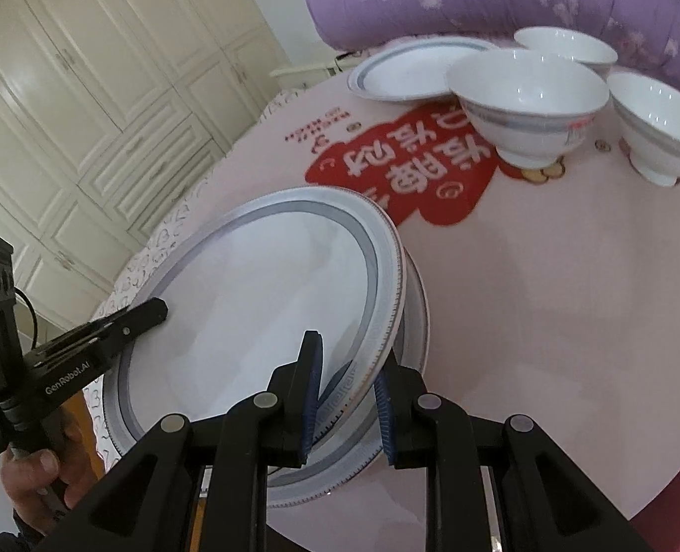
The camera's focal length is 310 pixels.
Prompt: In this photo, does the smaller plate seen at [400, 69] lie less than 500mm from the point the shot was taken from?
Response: yes

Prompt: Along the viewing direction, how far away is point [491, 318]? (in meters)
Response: 0.152m, roughly.

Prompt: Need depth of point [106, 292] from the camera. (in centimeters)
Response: Approximately 145.5cm.

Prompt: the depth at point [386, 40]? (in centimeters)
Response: Somewhere near 58.0cm.

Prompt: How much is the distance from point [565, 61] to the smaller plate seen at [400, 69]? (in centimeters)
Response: I'd say 24.5cm.

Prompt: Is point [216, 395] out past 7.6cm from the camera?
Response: yes

